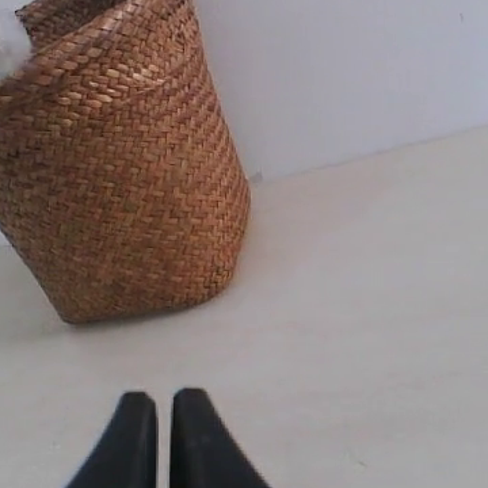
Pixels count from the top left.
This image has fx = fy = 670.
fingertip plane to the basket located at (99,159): 35.0 cm
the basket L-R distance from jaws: left by 4.0 cm
